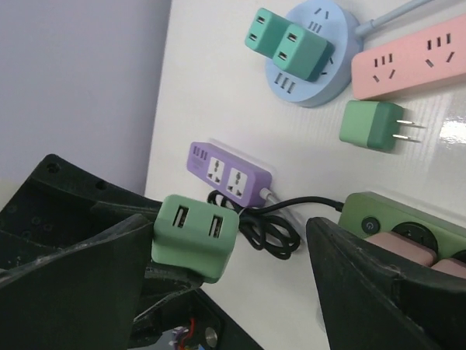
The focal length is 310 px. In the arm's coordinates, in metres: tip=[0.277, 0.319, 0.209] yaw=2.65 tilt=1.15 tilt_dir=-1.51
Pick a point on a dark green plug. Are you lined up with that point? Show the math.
Dark green plug: at (268, 28)
Where the gripper would land if lowered vertically: (238, 218)
Error right in the picture ~ -0.092 m, after correcting for the viewing angle (in raw pixels, the point is right of the landing spot)
Error up in the picture ~ 0.176 m
Picture right, in the arm's axes = (cos(yaw), sin(yaw)) = (cos(2.65), sin(2.65)) = (-0.882, 0.472)
Picture up, in the arm's axes = (-sin(yaw), cos(yaw)) = (-0.472, -0.882)
Move = error right * picture right + error up * picture up = -0.092 * (-0.882, 0.472) + 0.176 * (-0.472, -0.882) = (-0.002, -0.199) m
New position = tip + move = (0.277, 0.319) + (-0.002, -0.199) = (0.275, 0.120) m
Length of the move = sqrt((-0.002)**2 + (-0.199)**2) = 0.199 m
Lined up (within 0.02 m)? 0.199 >= 0.02, so no
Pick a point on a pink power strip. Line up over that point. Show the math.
Pink power strip: at (443, 54)
Where the gripper would land if lowered vertically: (238, 218)
Error right in the picture ~ 0.046 m
Error up in the picture ~ 0.117 m
Picture right, in the arm's axes = (cos(yaw), sin(yaw)) = (cos(2.65), sin(2.65)) = (-0.882, 0.472)
Picture up, in the arm's axes = (-sin(yaw), cos(yaw)) = (-0.472, -0.882)
Move = error right * picture right + error up * picture up = 0.046 * (-0.882, 0.472) + 0.117 * (-0.472, -0.882) = (-0.096, -0.081) m
New position = tip + move = (0.277, 0.319) + (-0.096, -0.081) = (0.181, 0.238) m
Length of the move = sqrt((-0.096)**2 + (-0.081)**2) = 0.126 m
Lined up already (within 0.02 m)? 0.126 >= 0.02, so no
